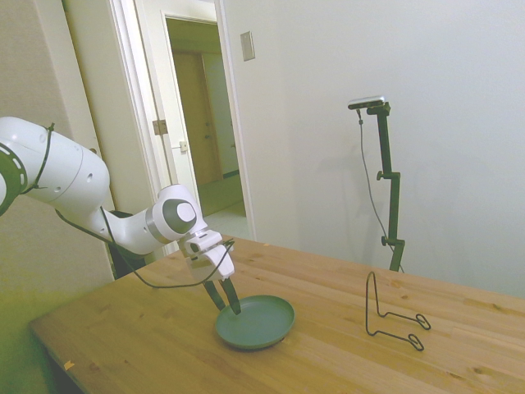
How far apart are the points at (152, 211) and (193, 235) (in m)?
0.12
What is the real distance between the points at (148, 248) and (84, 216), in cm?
18.1
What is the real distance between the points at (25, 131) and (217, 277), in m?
0.47
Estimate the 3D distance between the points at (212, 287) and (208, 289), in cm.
0.9
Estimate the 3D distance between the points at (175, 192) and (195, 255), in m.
0.16
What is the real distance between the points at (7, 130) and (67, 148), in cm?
7.6
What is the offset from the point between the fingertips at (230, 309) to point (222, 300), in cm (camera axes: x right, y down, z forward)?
-2.3, -0.9, 3.7
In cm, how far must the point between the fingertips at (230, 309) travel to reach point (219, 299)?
4.8
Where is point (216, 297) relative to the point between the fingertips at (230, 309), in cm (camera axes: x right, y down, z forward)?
-3.8, -2.0, 3.1
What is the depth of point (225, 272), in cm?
74.1
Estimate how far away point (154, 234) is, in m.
0.70
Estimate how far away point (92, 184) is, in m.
0.52
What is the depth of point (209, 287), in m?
0.86
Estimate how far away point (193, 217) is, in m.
0.75
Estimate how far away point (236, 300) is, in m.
0.79
